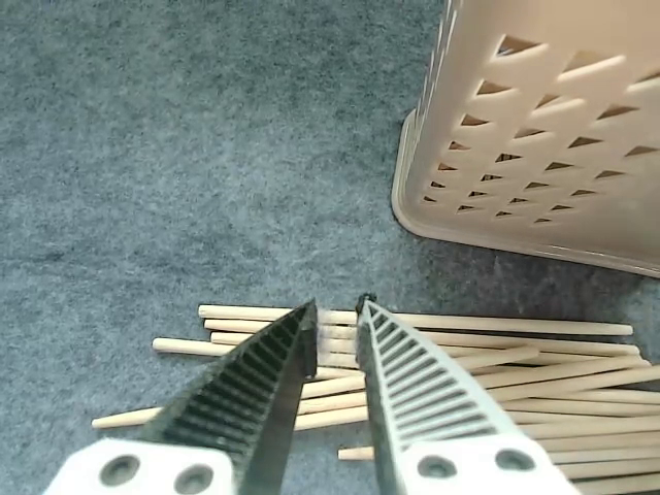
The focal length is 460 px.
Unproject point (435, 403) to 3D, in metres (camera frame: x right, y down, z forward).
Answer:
(0.020, 0.030, 0.089)

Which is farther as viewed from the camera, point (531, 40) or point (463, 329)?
point (463, 329)

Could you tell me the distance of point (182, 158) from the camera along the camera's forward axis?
238mm

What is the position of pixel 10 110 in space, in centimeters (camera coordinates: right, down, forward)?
(-16.9, -7.2, 24.8)

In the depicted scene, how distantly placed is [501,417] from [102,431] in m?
0.178

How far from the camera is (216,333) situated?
20.4 cm

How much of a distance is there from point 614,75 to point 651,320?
0.501 ft

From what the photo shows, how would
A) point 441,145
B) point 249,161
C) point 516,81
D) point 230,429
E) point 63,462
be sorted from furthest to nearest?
point 249,161 > point 63,462 > point 441,145 > point 516,81 > point 230,429

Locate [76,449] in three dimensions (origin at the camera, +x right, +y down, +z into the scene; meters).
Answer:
(-0.106, 0.085, 0.196)

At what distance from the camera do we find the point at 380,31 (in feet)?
0.862

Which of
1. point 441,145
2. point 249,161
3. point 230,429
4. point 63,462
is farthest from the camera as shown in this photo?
point 249,161

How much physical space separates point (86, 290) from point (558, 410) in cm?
21.3

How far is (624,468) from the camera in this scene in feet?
0.614

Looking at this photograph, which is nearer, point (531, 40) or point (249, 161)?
point (531, 40)

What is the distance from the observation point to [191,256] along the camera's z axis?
22.2cm

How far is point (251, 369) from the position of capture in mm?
104

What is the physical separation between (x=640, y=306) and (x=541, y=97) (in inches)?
5.77

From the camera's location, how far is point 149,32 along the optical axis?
263mm

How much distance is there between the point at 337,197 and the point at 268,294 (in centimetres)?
5.9

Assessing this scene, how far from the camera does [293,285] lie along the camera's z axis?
8.57 inches

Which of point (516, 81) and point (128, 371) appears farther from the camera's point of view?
point (128, 371)

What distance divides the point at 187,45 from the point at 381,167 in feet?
0.424

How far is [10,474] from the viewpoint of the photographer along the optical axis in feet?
0.632
